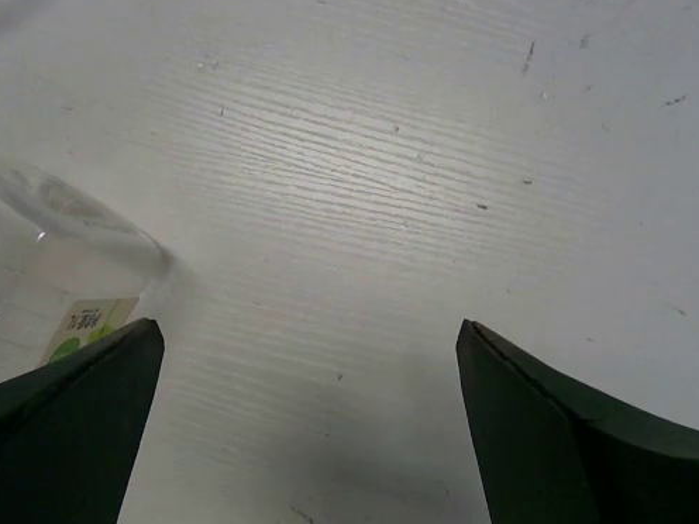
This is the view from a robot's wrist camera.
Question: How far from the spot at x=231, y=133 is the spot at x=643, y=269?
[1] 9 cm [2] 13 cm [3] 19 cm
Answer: [3]

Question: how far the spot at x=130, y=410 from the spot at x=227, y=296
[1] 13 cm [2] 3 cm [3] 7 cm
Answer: [1]

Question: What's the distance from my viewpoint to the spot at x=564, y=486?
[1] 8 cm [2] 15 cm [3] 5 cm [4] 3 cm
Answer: [1]

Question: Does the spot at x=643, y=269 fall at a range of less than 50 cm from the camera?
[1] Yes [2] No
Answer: [1]

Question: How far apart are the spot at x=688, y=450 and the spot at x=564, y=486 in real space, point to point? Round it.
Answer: 2 cm

